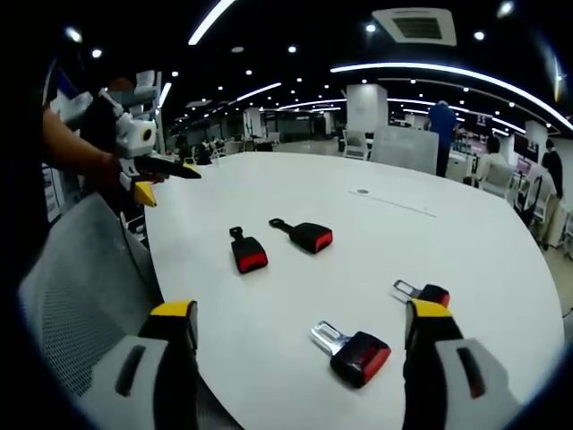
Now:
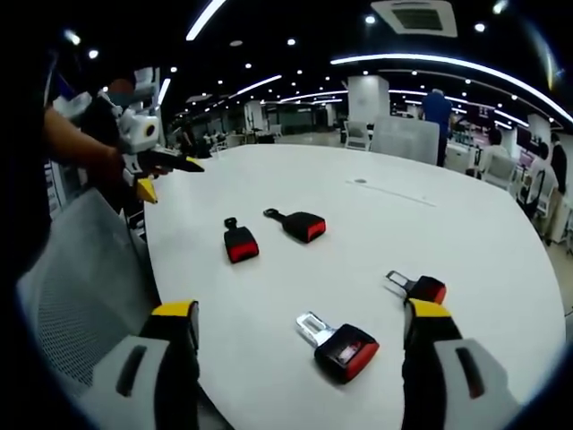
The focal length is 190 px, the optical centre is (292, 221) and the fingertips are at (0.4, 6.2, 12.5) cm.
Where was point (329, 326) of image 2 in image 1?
[343, 334]
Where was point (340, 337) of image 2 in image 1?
[355, 344]
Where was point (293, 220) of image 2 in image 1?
[300, 231]
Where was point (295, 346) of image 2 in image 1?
[310, 354]
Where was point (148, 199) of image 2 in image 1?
[147, 202]
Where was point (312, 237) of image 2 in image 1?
[319, 248]
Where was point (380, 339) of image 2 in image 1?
[390, 345]
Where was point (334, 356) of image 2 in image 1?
[351, 362]
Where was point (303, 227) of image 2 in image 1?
[310, 238]
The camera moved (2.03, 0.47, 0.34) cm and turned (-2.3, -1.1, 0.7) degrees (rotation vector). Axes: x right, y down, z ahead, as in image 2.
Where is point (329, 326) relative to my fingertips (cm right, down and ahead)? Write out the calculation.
Same point in image 1: (343, 334)
Lens distortion: too large to triangulate
Estimated depth ~ 18.2 cm
Right of the camera ~ 4.1 cm
Down from the camera ~ 11.5 cm
Offset = (right, down, depth) - fingertips = (4.1, 11.5, 18.2) - (0.4, 6.2, 12.5) = (3.7, 5.3, 5.7) cm
Between the fingers? no
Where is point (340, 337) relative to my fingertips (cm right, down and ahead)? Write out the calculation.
Same point in image 1: (355, 344)
Lens distortion: too large to triangulate
Estimated depth ~ 14.3 cm
Right of the camera ~ 4.3 cm
Down from the camera ~ 10.4 cm
Offset = (right, down, depth) - fingertips = (4.3, 10.4, 14.3) - (0.4, 6.2, 12.5) = (3.9, 4.2, 1.8) cm
Between the fingers? no
